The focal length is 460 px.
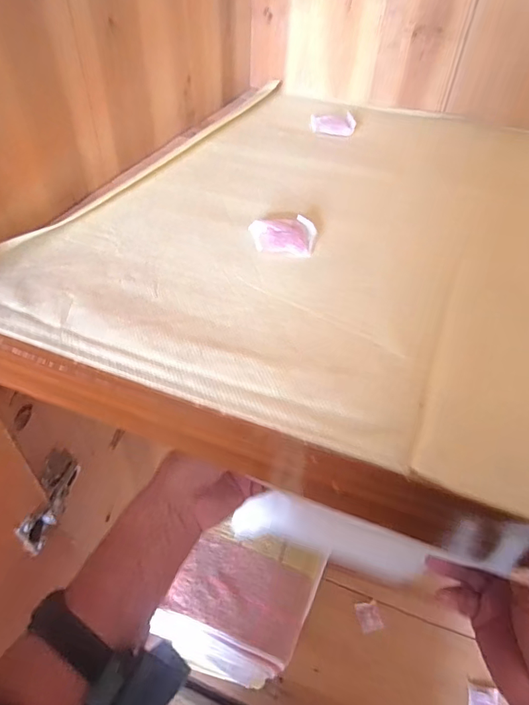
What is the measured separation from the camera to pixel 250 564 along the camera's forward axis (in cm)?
70.8

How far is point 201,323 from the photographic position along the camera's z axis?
248 millimetres

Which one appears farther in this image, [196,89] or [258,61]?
[258,61]

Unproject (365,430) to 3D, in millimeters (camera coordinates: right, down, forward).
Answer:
(44, 34, 200)

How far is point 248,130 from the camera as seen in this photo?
451 mm

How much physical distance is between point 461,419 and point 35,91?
0.300m

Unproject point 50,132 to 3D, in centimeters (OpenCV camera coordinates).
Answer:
(-13.7, -14.1, 29.6)

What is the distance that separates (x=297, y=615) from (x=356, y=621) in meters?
0.162

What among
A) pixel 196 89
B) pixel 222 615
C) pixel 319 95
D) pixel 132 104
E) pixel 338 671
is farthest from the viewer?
pixel 338 671

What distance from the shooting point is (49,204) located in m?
0.314

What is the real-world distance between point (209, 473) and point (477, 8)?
479 mm

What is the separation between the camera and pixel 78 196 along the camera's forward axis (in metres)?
0.335

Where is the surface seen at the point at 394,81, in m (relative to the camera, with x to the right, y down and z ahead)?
(0.135, -0.280, 0.479)

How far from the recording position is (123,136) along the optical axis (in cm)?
36.1

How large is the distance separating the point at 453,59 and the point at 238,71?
0.735 ft

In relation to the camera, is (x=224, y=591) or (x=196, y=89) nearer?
(x=196, y=89)

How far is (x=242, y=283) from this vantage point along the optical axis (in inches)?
10.73

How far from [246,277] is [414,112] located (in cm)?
33.7

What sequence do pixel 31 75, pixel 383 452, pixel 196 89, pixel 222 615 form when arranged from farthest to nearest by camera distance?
pixel 222 615 > pixel 196 89 > pixel 31 75 > pixel 383 452

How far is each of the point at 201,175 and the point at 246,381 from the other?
0.225 metres

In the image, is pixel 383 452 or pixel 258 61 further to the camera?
pixel 258 61

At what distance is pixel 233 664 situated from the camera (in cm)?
64.6

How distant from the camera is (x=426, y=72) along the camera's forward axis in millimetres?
466
